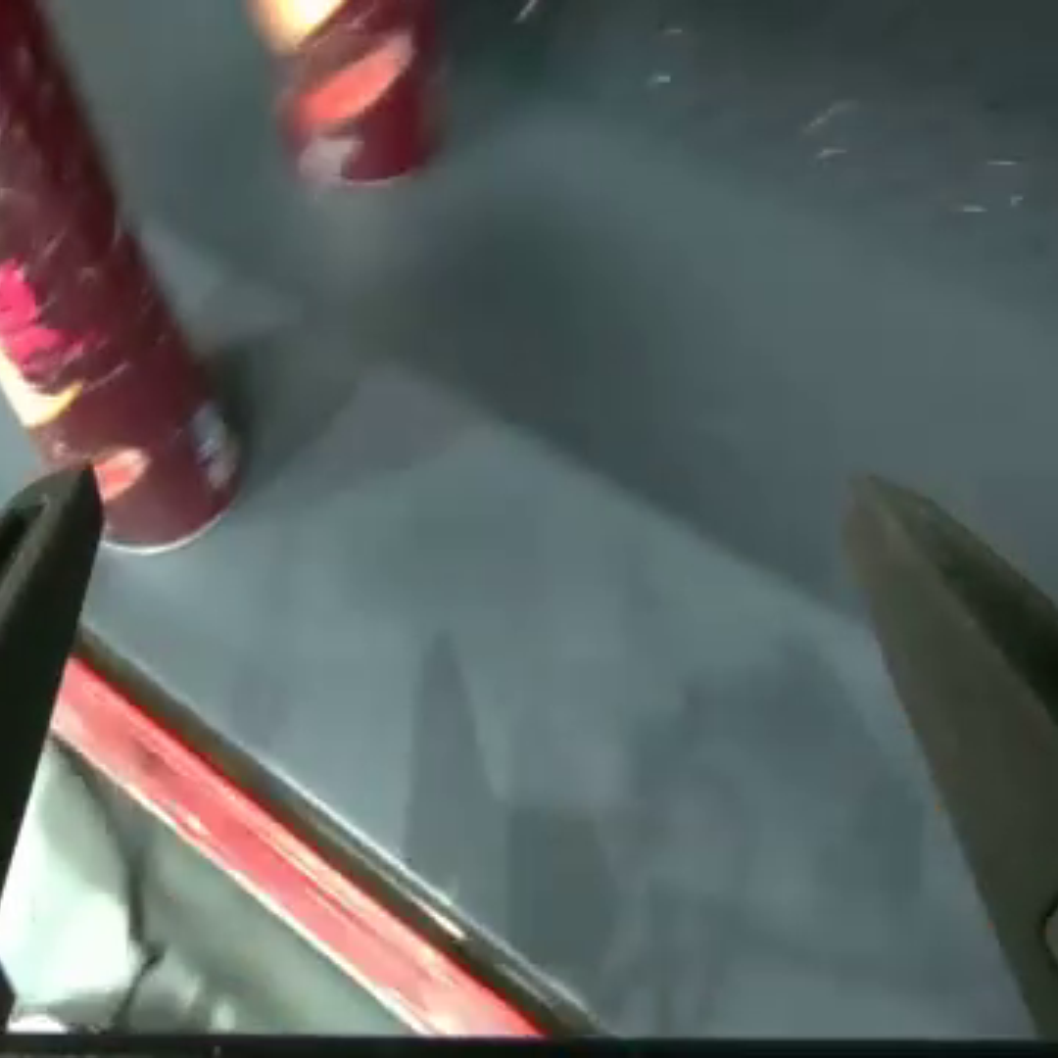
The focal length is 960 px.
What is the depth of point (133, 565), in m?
0.328
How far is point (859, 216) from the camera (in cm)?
38.4
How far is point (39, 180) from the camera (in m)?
0.205
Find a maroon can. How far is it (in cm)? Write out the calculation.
Location: (368, 119)
Endpoints: (283, 91), (433, 91)
Size in pixels = 433 - 283 = 150 px
True size ≈ 5.9 cm
Depth = focal length * true size / size in pixels = 960 * 5.9 / 150 = 37.8 cm
